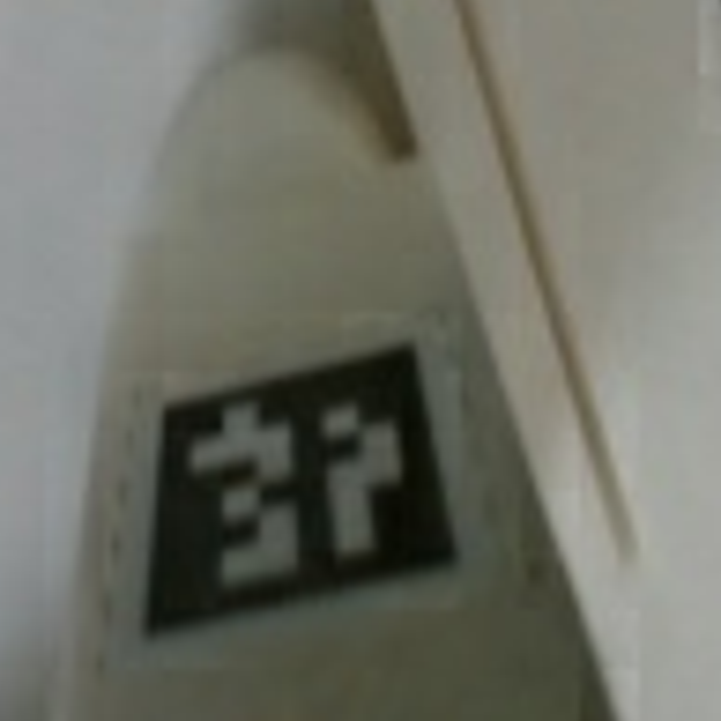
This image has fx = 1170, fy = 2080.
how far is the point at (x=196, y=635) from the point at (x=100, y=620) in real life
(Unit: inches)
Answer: 0.3 in
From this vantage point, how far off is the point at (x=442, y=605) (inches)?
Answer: 3.0 in
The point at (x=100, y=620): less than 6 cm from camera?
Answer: no
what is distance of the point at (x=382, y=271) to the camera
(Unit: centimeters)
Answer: 10.3 cm
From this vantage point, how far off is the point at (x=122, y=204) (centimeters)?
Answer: 13.8 cm
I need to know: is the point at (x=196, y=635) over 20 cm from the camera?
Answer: no
